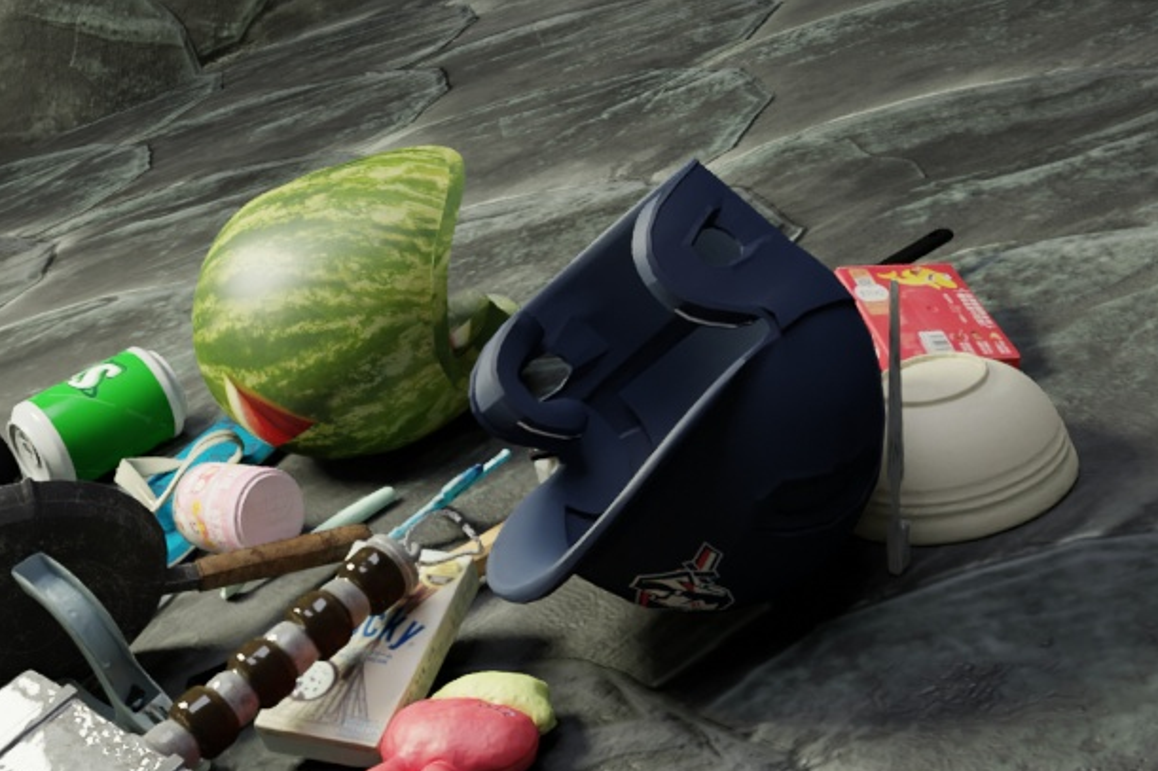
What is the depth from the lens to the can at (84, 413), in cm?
150.7
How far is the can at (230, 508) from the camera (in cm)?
126.9
